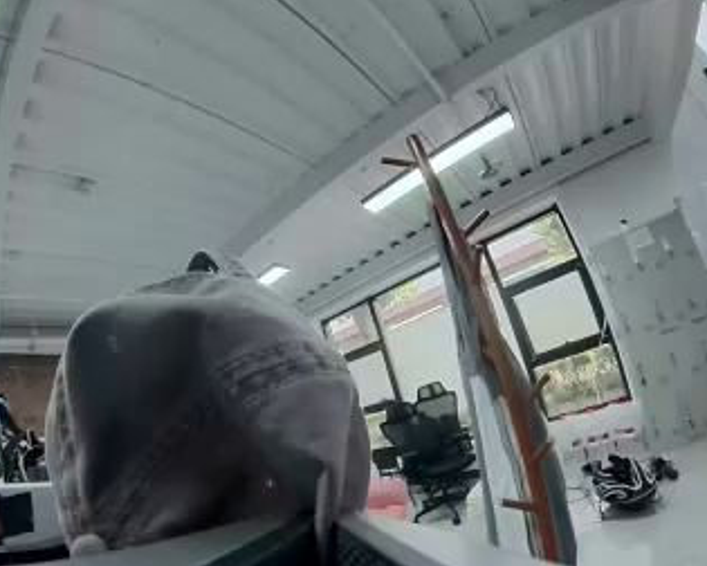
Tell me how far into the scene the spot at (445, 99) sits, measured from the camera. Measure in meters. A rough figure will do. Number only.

2.0

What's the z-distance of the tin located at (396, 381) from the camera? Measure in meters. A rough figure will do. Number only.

no tin visible

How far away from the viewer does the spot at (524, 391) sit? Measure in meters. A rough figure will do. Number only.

0.7

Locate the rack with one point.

(494, 373)

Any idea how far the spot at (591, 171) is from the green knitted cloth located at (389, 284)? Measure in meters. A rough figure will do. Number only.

green knitted cloth not visible

